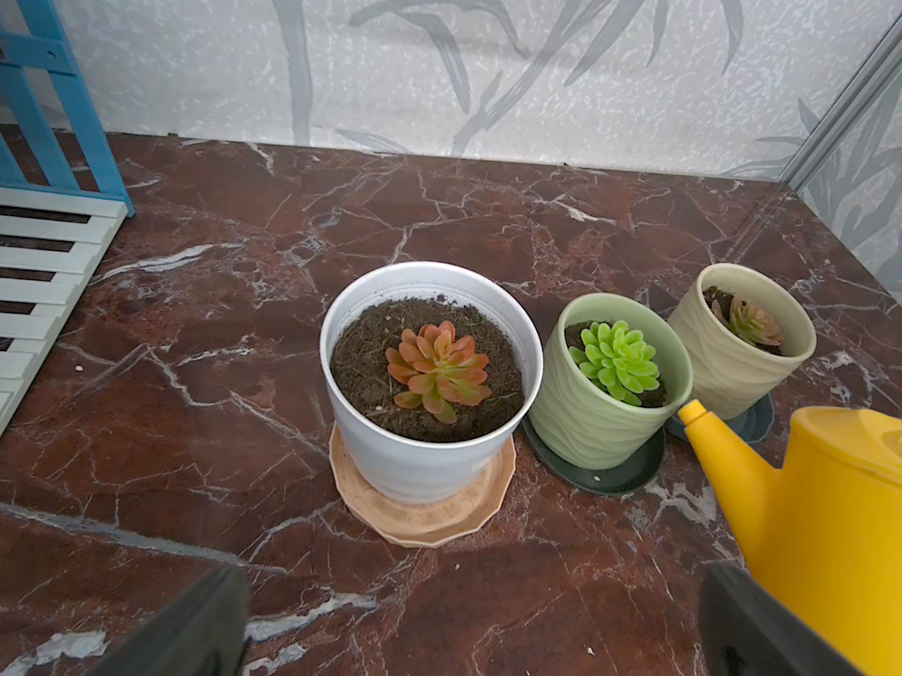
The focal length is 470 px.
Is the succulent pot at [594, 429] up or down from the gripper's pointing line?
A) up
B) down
B)
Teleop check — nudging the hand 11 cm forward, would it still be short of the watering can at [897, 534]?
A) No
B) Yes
A)
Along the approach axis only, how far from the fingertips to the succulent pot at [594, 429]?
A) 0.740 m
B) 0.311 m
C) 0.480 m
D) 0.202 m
D)
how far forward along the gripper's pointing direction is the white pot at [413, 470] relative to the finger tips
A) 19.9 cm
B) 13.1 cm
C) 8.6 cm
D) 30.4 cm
B)
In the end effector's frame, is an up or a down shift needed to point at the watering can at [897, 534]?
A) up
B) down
B)
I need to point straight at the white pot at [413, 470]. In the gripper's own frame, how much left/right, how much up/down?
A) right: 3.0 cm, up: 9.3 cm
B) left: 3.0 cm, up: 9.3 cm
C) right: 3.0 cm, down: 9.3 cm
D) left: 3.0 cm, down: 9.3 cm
D)
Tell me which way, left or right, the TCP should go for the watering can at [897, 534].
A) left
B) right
B)
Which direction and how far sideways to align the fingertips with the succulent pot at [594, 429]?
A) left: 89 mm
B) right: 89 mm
B)
